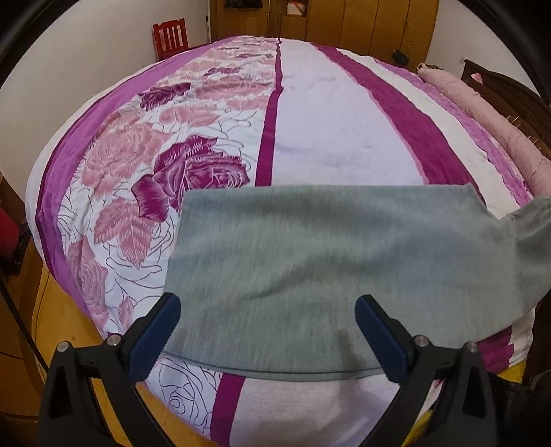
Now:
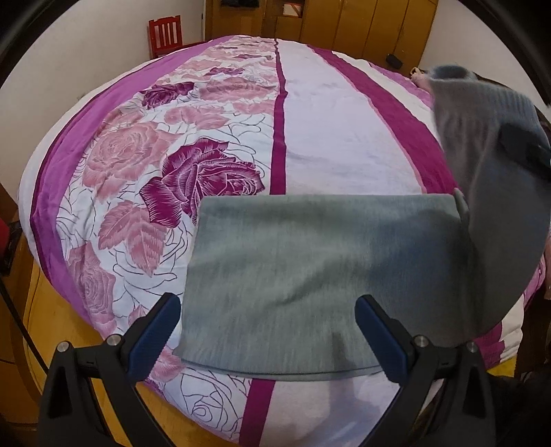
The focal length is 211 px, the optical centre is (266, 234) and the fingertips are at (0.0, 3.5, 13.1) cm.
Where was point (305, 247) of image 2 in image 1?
[288, 240]
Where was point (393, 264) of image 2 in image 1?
[388, 259]
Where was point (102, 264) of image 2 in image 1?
[97, 258]
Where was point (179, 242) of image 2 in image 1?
[165, 236]
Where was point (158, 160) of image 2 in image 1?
[150, 158]
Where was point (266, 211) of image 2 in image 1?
[249, 203]
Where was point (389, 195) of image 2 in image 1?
[385, 186]
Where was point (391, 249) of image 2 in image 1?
[387, 242]
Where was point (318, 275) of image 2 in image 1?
[299, 270]
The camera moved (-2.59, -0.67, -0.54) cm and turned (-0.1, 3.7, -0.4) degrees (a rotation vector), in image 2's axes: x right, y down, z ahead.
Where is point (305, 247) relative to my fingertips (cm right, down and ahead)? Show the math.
In image 1: (288, 240)
Lens distortion: small
Without the rotation = (288, 240) rotated by (0.1, -3.7, 0.4) degrees = (274, 240)
Shift in x = 274 - 305 = -31 px
Pixels from centre = 274 - 266 = 8 px
Depth = (focal length * move right - pixels from centre * move ahead) / shift = (211 * (-2.59) - 8 * (-0.54)) / (-31) = (-546.49 - (-4.32)) / (-31) = -542.17 / (-31) = 17.5 cm
Right of the camera = (x - centre x) * depth / focal length = (305 - 266) * 17.5 / 211 = 3.2 cm
Down from the camera = (y - centre y) * depth / focal length = (247 - 234) * 17.5 / 211 = 1.1 cm
From the fingertips = (right, down, depth) - fingertips = (3.2, 1.1, 17.5) - (0.0, 3.5, 13.1) = (3.2, -2.4, 4.4) cm
Between the fingers? no
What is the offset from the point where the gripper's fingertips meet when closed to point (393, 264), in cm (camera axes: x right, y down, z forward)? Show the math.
In image 1: (388, 259)
Lens distortion: too large to triangulate
Depth by eye ≈ 16.3 cm
Right of the camera ≈ 11.4 cm
Down from the camera ≈ 2.6 cm
From the fingertips = (right, down, depth) - fingertips = (11.4, 2.6, 16.3) - (0.0, 3.5, 13.1) = (11.4, -0.9, 3.2) cm
Between the fingers? no
